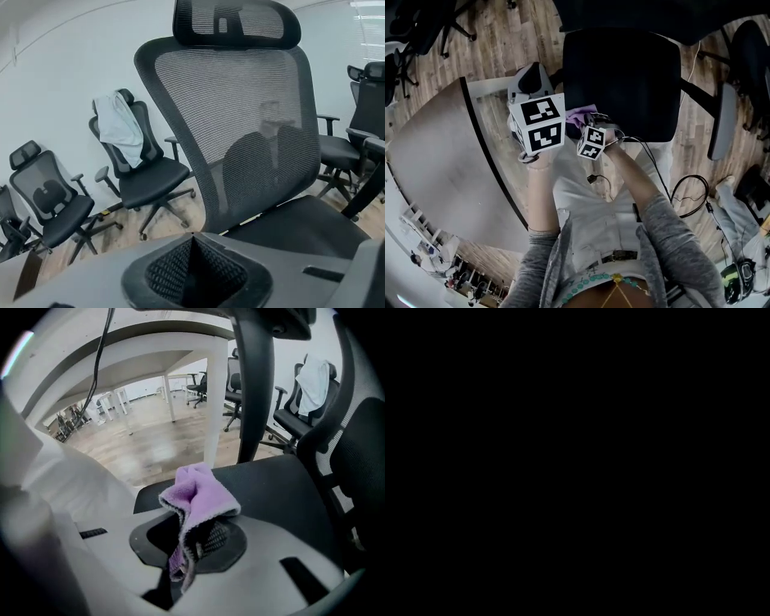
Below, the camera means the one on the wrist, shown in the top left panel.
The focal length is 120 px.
Question: From this vantage point, how far off is the spot at pixel column 158, row 146? Answer in a sentence.
Answer: It's roughly 1.128 m from the lens.

Question: How far into the scene is the spot at pixel column 79, row 146, counting from the camera? Tell me briefly.
Answer: Close to 0.930 m.

Question: Any idea how far the spot at pixel column 158, row 146 is from the spot at pixel column 185, row 134? Tell me briefly.
Answer: Straight line: 0.931 m.

Question: what depth is the spot at pixel column 239, row 152 at
Answer in a sentence.
Answer: The camera is 0.272 m from the spot at pixel column 239, row 152.

Question: What's the as-the-crow-flies distance from the spot at pixel column 154, row 115 to the spot at pixel column 239, row 152? Answer in a sentence.
Answer: I get 1.045 m.

Question: Which is the far one, the spot at pixel column 185, row 134 or the spot at pixel column 100, row 195? Answer in a sentence.
Answer: The spot at pixel column 100, row 195 is farther.

Question: Is the spot at pixel column 154, row 115 further away from the camera than the spot at pixel column 209, row 220? Yes or no?
Answer: Yes.

Question: Find the real distance, not the image one, between the spot at pixel column 100, row 195 and the spot at pixel column 209, row 220. Tell me briefly.
Answer: Around 1.387 m, point to point.

